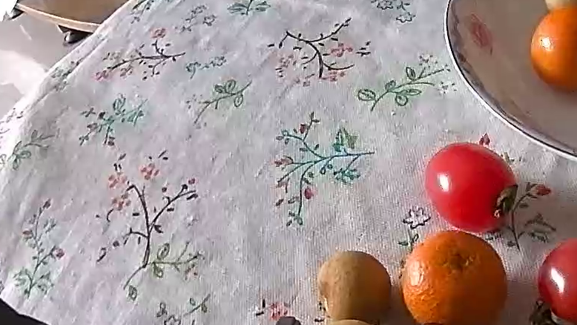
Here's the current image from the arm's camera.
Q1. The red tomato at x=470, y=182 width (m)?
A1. 0.033m

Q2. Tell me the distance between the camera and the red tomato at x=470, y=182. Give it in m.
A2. 0.178m

